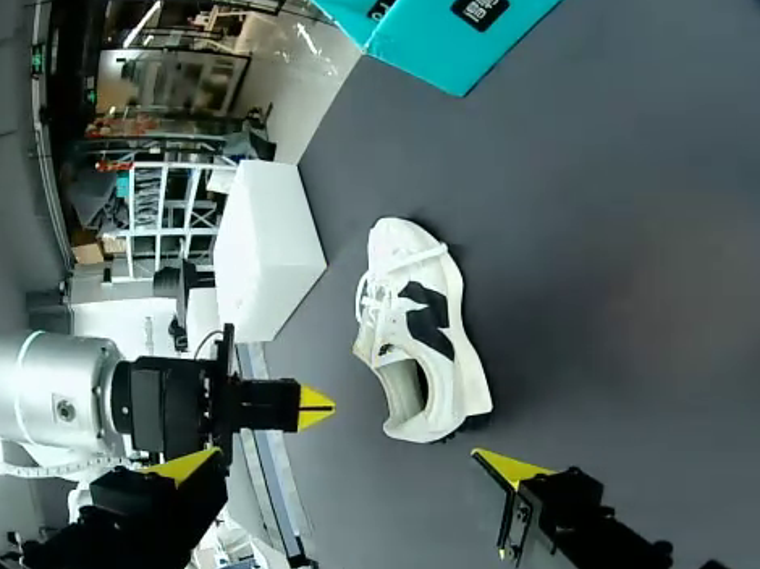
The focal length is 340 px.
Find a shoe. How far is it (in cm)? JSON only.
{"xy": [416, 338], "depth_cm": 34.9}
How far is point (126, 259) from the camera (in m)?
4.35
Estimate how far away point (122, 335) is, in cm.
414.6
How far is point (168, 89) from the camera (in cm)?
367.6
